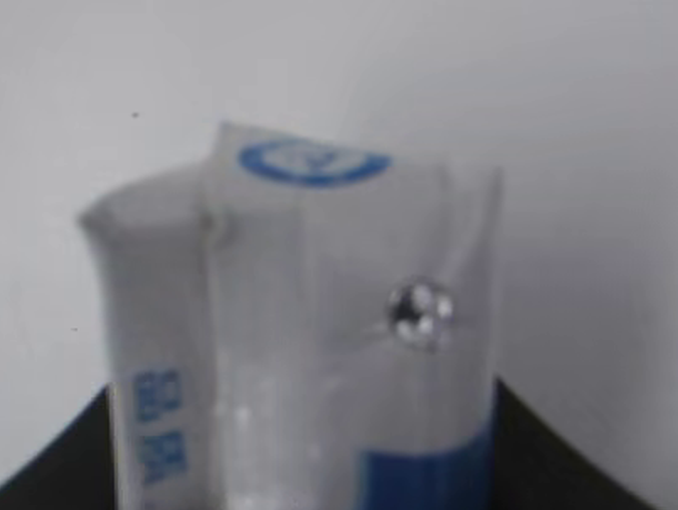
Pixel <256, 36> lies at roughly 22 centimetres from the camera.
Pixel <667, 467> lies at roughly 24 centimetres from the camera.
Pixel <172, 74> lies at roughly 22 centimetres from the camera.
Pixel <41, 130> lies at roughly 21 centimetres from the camera.
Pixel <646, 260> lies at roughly 23 centimetres from the camera.
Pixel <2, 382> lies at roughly 22 centimetres from the camera.
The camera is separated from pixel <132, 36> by 21 centimetres.
